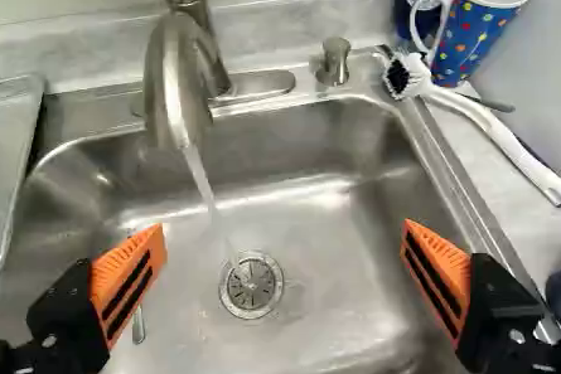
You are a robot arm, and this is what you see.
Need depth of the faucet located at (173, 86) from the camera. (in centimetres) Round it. About 22 centimetres.
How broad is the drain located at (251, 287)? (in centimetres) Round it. Around 11 centimetres, I'd say.
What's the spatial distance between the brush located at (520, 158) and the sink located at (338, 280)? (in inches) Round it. Close to 13 inches.
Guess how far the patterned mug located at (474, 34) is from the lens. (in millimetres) Maybe 385 millimetres.
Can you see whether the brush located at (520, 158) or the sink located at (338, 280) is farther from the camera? The sink is further away.
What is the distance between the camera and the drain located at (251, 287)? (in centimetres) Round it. I'd say 53 centimetres.
